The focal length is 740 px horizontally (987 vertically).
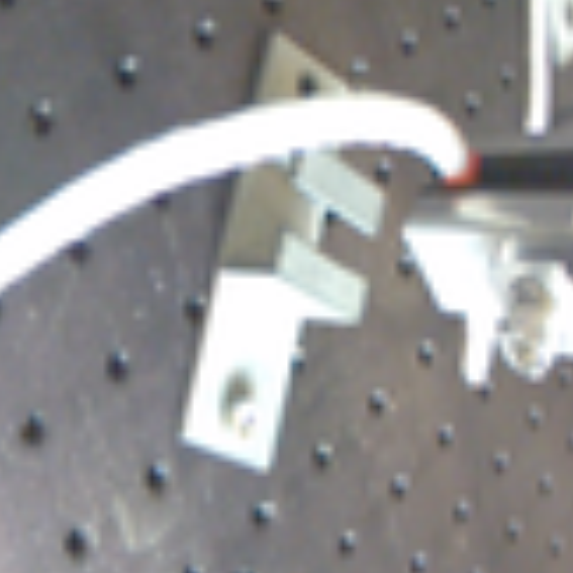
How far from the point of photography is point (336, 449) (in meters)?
0.227

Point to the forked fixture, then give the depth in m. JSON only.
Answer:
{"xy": [279, 307], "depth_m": 0.208}

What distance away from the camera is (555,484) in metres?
0.303

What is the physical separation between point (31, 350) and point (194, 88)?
0.223 feet

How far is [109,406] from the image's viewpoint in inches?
7.19

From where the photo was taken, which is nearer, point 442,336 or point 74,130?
point 74,130

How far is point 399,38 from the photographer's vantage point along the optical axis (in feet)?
0.791

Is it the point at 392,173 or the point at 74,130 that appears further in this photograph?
the point at 392,173

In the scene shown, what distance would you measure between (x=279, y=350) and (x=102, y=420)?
0.054 m

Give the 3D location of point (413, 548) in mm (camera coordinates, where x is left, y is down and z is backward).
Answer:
(-44, 68, -249)

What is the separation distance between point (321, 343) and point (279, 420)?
2.3cm

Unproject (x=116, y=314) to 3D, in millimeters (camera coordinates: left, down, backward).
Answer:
(43, 6, -183)

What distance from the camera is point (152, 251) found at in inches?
7.45

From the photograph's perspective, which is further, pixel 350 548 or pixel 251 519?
pixel 350 548

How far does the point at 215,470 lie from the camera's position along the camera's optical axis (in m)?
0.202

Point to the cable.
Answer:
[123, 208]

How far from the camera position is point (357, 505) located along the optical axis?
23.3 cm

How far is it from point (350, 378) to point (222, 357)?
49 mm

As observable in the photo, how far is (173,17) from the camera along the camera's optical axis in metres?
0.191
